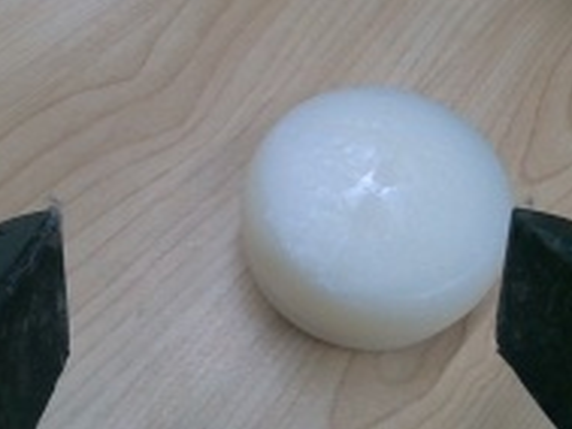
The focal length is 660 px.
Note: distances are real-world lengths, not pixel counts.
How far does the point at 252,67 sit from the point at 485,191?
90mm

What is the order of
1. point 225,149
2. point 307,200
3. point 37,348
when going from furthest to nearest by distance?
point 225,149
point 307,200
point 37,348

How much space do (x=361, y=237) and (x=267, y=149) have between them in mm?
32

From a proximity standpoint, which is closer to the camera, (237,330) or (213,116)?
(237,330)

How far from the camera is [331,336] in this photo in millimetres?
159

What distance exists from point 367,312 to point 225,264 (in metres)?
0.049

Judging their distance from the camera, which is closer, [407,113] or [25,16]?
[407,113]

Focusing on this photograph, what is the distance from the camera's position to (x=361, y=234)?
14.9 cm

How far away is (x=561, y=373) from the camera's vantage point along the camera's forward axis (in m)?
0.090

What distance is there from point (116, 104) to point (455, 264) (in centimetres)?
11.4

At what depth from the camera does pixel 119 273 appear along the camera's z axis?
176mm

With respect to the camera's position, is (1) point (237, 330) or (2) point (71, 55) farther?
(2) point (71, 55)

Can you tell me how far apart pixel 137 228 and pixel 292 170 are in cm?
5.4

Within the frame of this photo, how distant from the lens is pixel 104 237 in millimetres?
181

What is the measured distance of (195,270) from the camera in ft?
0.588

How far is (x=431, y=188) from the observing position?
6.11 inches

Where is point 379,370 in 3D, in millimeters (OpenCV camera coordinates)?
(23, 40, 172)

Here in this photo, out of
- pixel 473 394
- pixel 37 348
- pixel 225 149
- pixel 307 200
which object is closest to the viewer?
pixel 37 348

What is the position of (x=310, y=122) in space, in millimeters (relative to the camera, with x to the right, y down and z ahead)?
(5, -23, 163)

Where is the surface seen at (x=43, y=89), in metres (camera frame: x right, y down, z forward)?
(-0.078, -0.040, 0.202)

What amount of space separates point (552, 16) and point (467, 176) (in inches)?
4.31

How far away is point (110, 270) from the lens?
6.95 inches

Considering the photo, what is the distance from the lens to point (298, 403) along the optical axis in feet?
0.543
